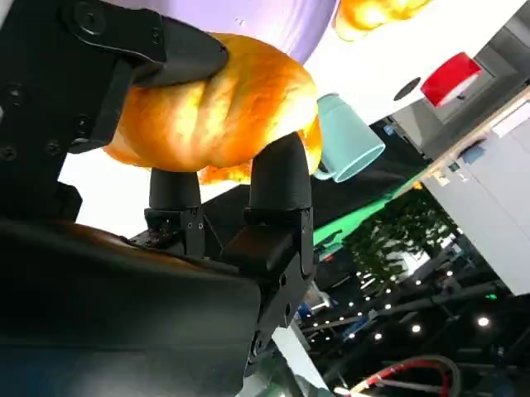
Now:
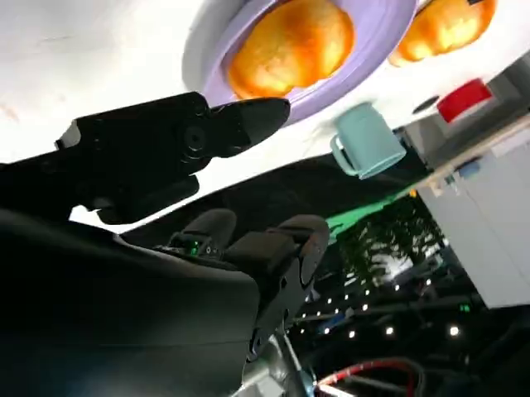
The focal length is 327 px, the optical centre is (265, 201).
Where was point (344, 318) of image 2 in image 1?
[367, 320]
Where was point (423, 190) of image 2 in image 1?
[428, 181]
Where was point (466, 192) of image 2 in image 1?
[474, 177]
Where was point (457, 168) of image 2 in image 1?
[460, 154]
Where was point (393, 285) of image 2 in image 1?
[414, 281]
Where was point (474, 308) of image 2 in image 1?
[501, 296]
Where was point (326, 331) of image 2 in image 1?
[351, 336]
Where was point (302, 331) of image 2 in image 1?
[327, 338]
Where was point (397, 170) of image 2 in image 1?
[392, 165]
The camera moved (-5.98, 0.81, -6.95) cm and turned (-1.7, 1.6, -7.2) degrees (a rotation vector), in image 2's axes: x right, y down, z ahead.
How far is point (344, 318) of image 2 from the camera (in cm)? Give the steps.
Match in image 1: (367, 320)
Lens distortion: small
Without the rotation = (367, 320) rotated by (1.7, -1.6, 7.2) degrees = (341, 319)
Disparity in x = 341 - 344 = -3 px, too small to triangulate
Estimated depth: about 507.0 cm
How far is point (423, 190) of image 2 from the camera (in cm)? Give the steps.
Match in image 1: (428, 181)
Lens distortion: small
Without the rotation = (428, 181) rotated by (1.7, -1.6, 7.2) degrees = (419, 191)
Disparity in x = 419 - 423 = -4 px, too small to triangulate
Estimated depth: about 245.8 cm
